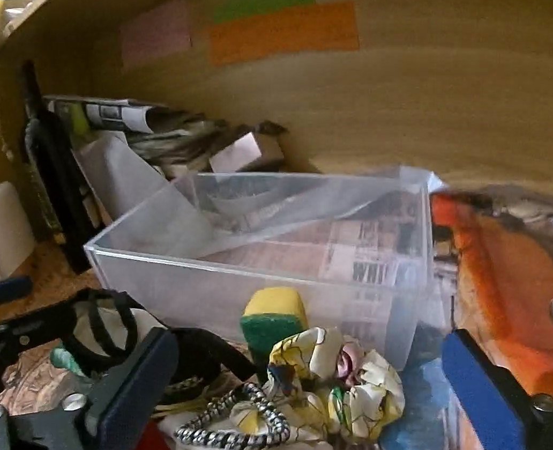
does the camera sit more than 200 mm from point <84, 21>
yep
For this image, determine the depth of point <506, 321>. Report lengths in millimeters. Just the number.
203
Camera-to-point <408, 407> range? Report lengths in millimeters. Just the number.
163
